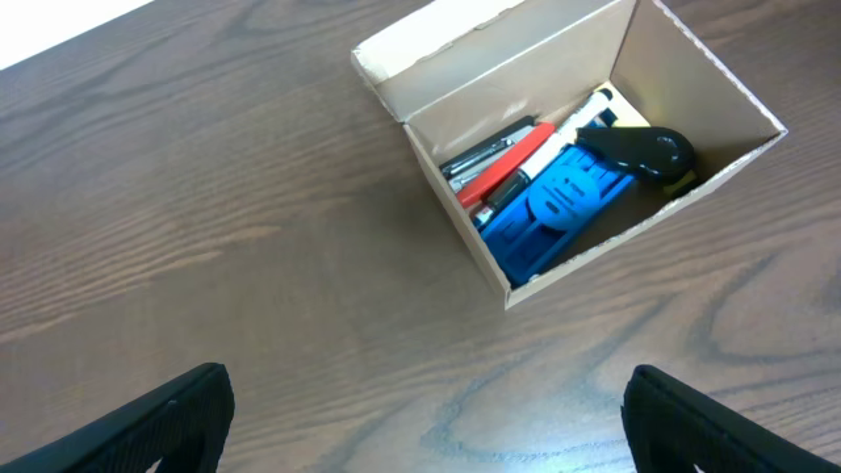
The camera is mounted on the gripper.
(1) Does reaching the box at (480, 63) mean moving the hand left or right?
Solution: right
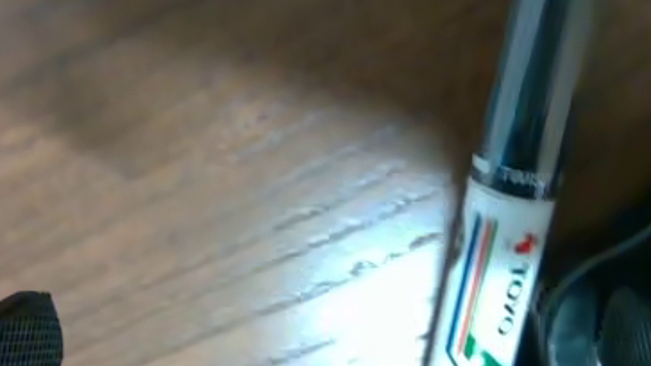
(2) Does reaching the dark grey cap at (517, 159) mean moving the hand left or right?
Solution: right
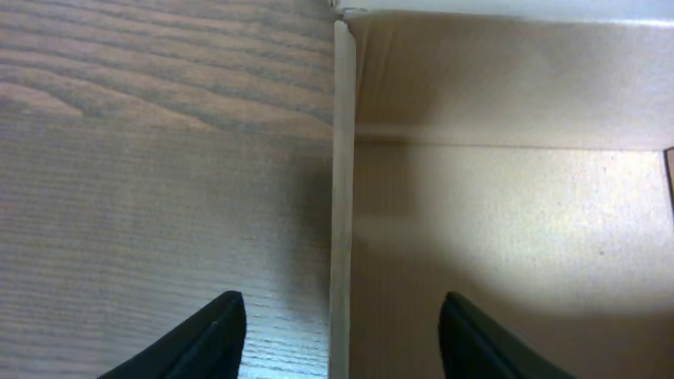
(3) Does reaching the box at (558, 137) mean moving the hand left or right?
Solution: right
